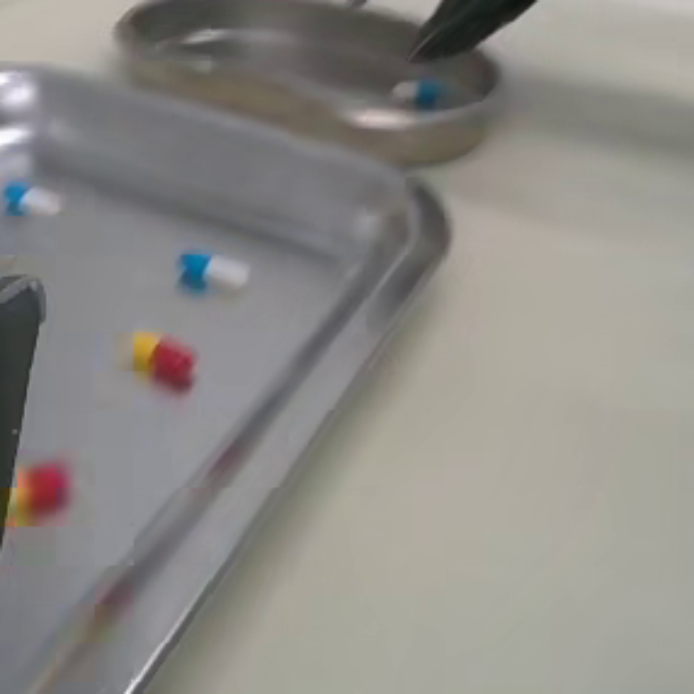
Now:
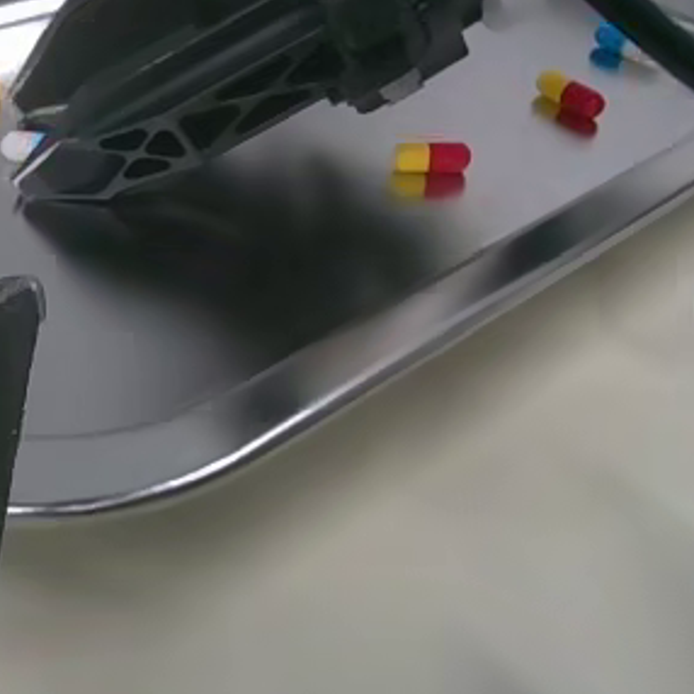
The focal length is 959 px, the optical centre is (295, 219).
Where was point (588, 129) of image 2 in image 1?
[185, 385]
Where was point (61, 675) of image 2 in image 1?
out of view
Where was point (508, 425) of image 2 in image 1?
out of view
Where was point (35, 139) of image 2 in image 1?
out of view
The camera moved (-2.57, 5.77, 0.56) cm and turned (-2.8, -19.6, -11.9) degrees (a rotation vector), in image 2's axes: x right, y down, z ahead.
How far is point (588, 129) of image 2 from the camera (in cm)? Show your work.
In image 1: (185, 385)
Lens distortion: small
With the camera's turn undone = (185, 385) rotated by (2.8, 19.6, 11.9) degrees = (487, 347)
Disparity in y = 347 - 129 = 218 px
Pixels from centre = 347 - 219 = 128 px
Depth = (focal length × move down - pixels from centre × move ahead) / disparity = (959 × 5.77 - 128 × 0.56) / 218 = (5533.43 - 71.68) / 218 = 5461.75 / 218 = 25.1 cm
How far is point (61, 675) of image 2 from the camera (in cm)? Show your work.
In image 1: out of view, so can't triangulate
Estimated depth ≈ 11.9 cm
